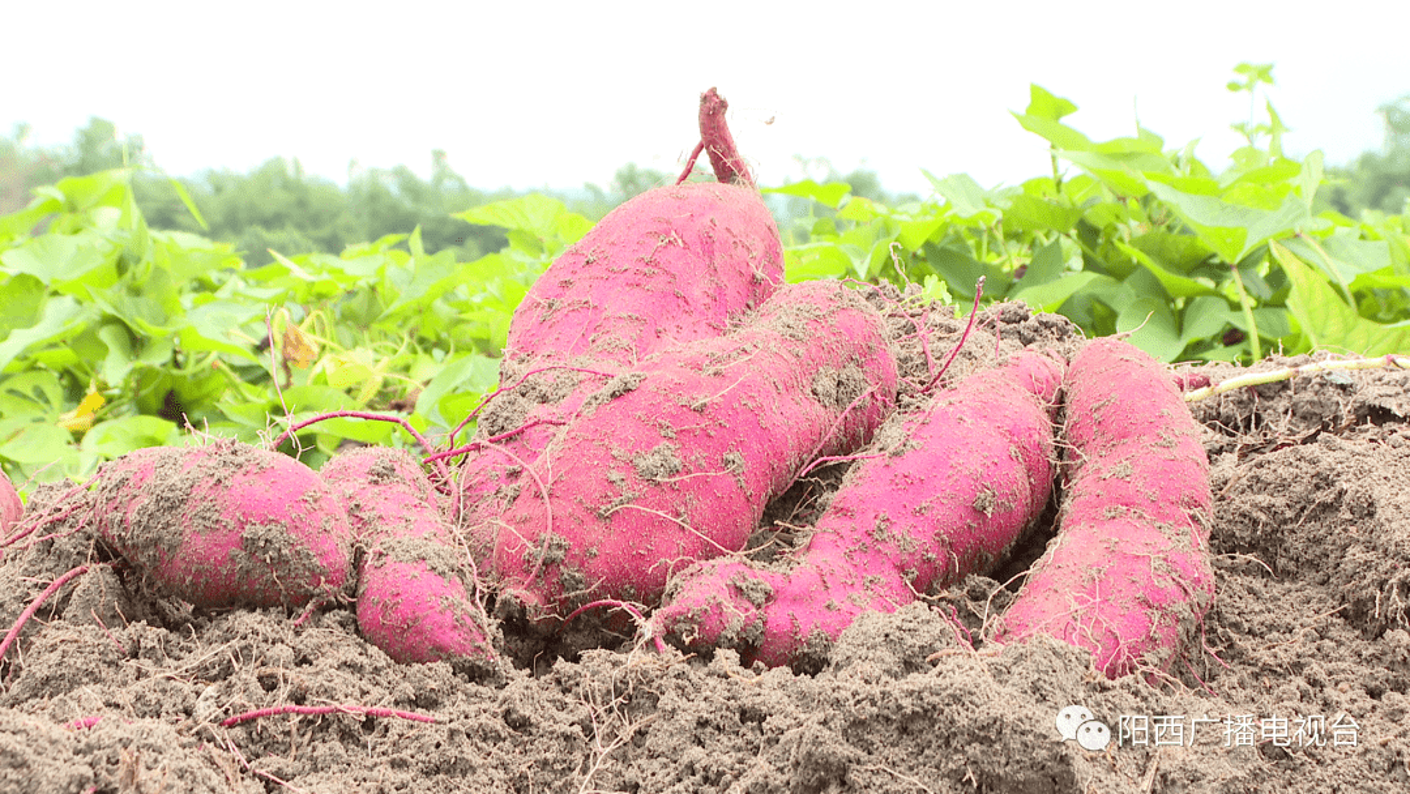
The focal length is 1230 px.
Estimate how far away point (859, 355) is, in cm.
52.5
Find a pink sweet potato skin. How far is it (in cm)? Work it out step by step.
Location: (891, 524)
Edge pixels: (687, 645), (1062, 368)
Span in the image = √((1062 − 687)² + (645 − 368)²) = 466 px
Real span ≈ 18.1 cm
Depth = focal length × real span / span in the image = 1230 × 18.1 / 466 = 47.8 cm
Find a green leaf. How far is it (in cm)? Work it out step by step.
Location: (1235, 221)
Edge pixels: (1150, 191), (1319, 225)
Span in the image = √((1319 − 1150)² + (225 − 191)²) = 172 px
Real span ≈ 9.5 cm
Depth = focal length × real span / span in the image = 1230 × 9.5 / 172 = 67.9 cm
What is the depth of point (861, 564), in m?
0.467
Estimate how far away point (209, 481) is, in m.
0.441
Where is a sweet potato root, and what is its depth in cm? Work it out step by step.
Location: (627, 310)
Edge pixels: (461, 521), (744, 174)
Span in the image = √((744 − 461)² + (521 − 174)²) = 448 px
Real span ≈ 20.0 cm
Depth = focal length × real span / span in the image = 1230 × 20.0 / 448 = 54.9 cm
